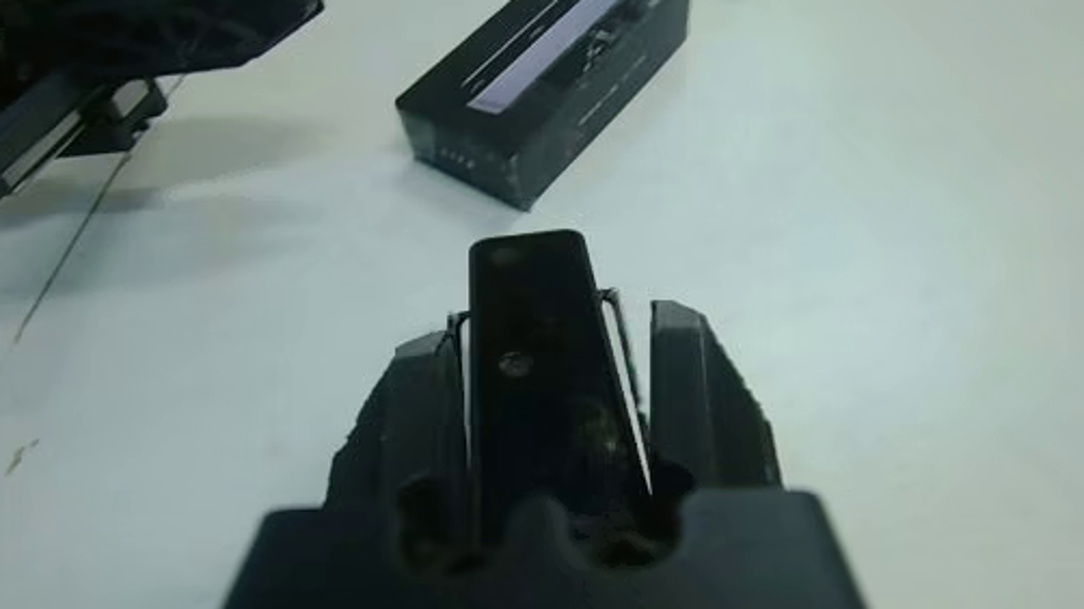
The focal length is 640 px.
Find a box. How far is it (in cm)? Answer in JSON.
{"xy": [512, 106], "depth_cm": 21.5}
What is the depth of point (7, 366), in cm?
21.3
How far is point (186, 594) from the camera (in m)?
0.17
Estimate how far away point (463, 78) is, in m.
0.22
